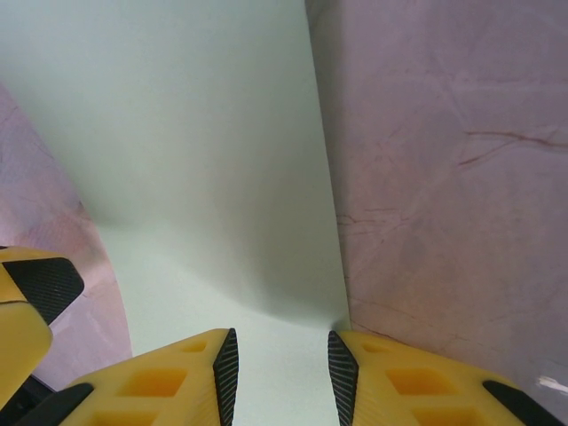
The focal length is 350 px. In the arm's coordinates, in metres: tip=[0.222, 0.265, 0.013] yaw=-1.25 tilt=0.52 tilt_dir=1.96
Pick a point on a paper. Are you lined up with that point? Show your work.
Paper: at (195, 160)
Spot straight below the gripper: (294, 332)
Error right in the image ≈ -0.027 m
Error up in the image ≈ 0.047 m
Image right, in the arm's axes = (cos(yaw), sin(yaw)) = (cos(-1.25), sin(-1.25)) = (0.315, -0.949)
Image up, in the arm's axes = (-sin(yaw), cos(yaw)) = (0.949, 0.315)
Move = error right * image right + error up * image up = -0.027 * (0.315, -0.949) + 0.047 * (0.949, 0.315) = (0.036, 0.040) m
Target = tip + move = (0.222, 0.265) + (0.036, 0.040) = (0.258, 0.305) m
Length of the move = sqrt(0.036^2 + 0.040^2) = 0.054 m
Lined up (within 0.02 m)? 0.054 >= 0.02, so no
